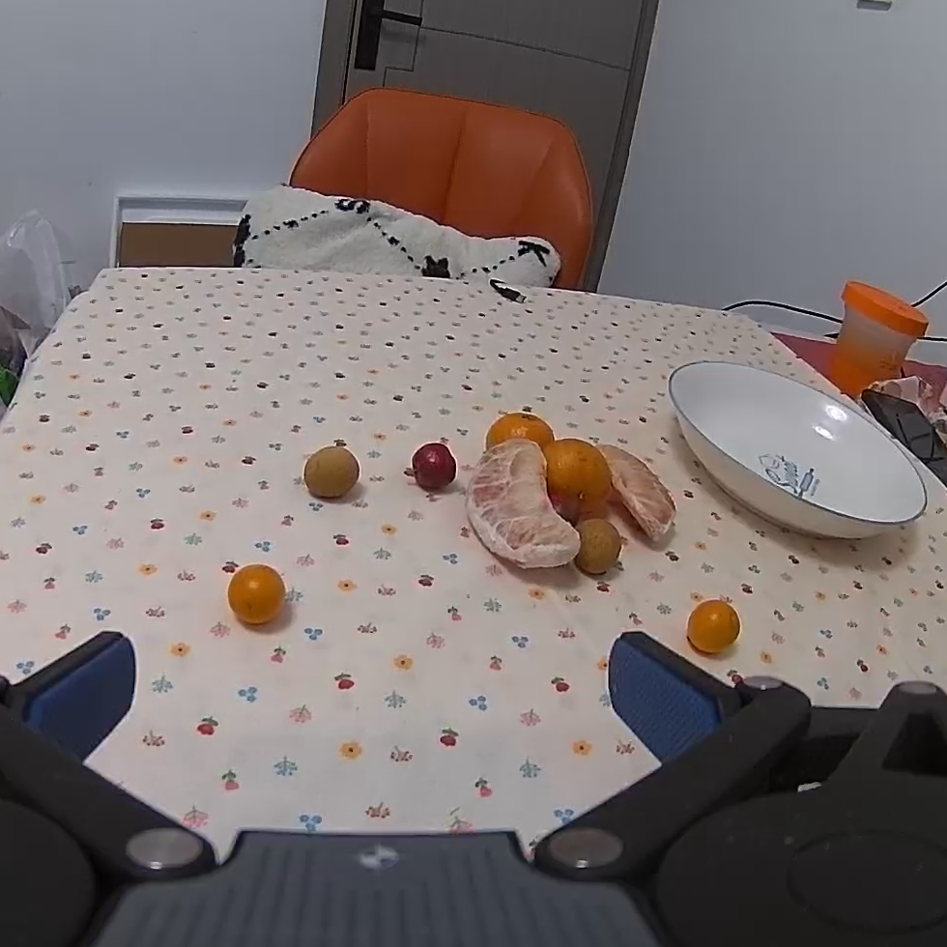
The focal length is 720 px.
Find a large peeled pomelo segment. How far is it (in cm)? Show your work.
Location: (514, 517)
Edge pixels: (474, 529), (548, 496)
Span in pixels = sqrt((548 - 474)^2 + (529 - 496)^2) = 81 px
Physical span ≈ 4.0 cm
Distance = focal length * physical span / span in pixels = 720 * 4.0 / 81 = 35.6 cm
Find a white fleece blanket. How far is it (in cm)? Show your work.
Location: (288, 225)
Edge pixels: (240, 224), (553, 247)
Span in pixels = sqrt((553 - 240)^2 + (247 - 224)^2) = 314 px
Physical span ≈ 46.6 cm
Distance = focal length * physical span / span in pixels = 720 * 46.6 / 314 = 106.9 cm
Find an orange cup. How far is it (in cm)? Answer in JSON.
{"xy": [878, 330], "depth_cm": 58.9}
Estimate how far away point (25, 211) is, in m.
1.65
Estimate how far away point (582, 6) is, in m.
1.59
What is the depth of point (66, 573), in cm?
29.7
